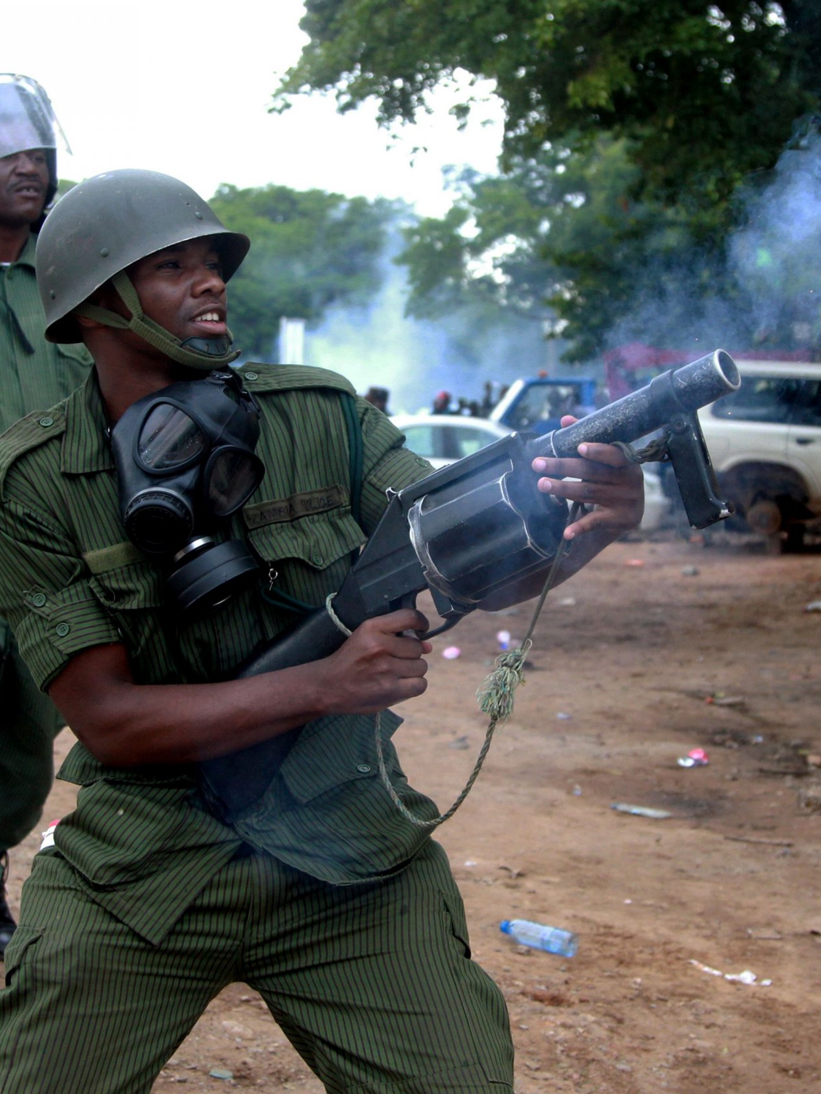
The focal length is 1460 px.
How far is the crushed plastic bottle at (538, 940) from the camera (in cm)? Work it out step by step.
Opposite edges: (500, 926), (577, 946)
Real size ≈ 21.3 cm
Size in pixels = √((577 − 500)² + (946 − 926)²) = 80 px
Distance = focal length × real size / size in pixels = 1460 × 21.3 / 80 = 388.7 cm
